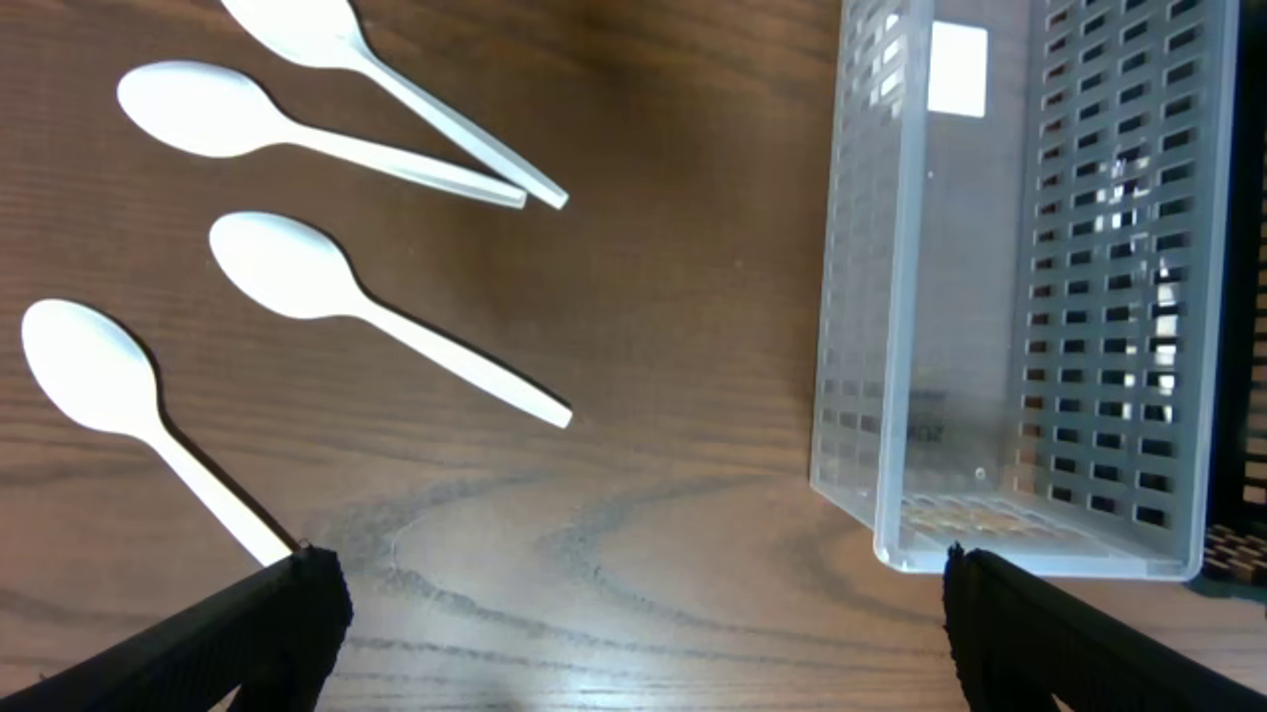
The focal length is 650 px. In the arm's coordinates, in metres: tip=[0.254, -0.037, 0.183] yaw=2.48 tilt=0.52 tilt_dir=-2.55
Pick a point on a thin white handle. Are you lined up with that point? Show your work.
Thin white handle: pixel (442, 349)
Where the gripper would land: (559, 445)
Error right in the image ≈ -0.051 m
Error up in the image ≈ 0.041 m
Image right, in the arm's axes = (cos(yaw), sin(yaw)) = (cos(2.48), sin(2.48)) = (-0.789, 0.614)
Image up, in the arm's axes = (-sin(yaw), cos(yaw)) = (-0.614, -0.789)
Move = error right * image right + error up * image up = -0.051 * (-0.789, 0.614) + 0.041 * (-0.614, -0.789) = (0.015, -0.064) m
Target = tip + move = (0.254, -0.037) + (0.015, -0.064) = (0.269, -0.101) m
Length of the move = sqrt(0.015^2 + (-0.064)^2) = 0.066 m
Lined up (within 0.02 m)? 0.066 >= 0.02, so no
